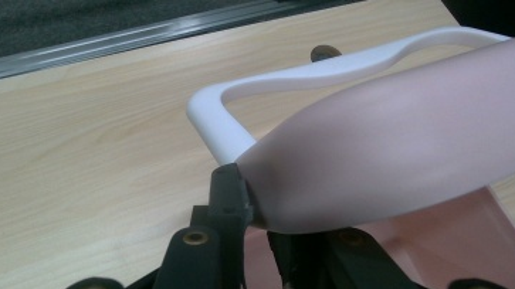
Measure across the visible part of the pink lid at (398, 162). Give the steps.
True size ≈ 2.8 cm
Edges: (375, 81), (413, 210)
Size in pixels = sqrt((413 - 375)^2 + (210 - 81)^2) = 134 px
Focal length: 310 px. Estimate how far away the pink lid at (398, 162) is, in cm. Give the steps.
Distance = focal length * true size / size in pixels = 310 * 2.8 / 134 = 6.5 cm
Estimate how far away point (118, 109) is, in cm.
36.2
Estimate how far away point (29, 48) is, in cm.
109.9
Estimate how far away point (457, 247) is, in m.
0.286
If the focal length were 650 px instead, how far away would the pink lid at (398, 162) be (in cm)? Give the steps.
Distance = focal length * true size / size in pixels = 650 * 2.8 / 134 = 13.6 cm
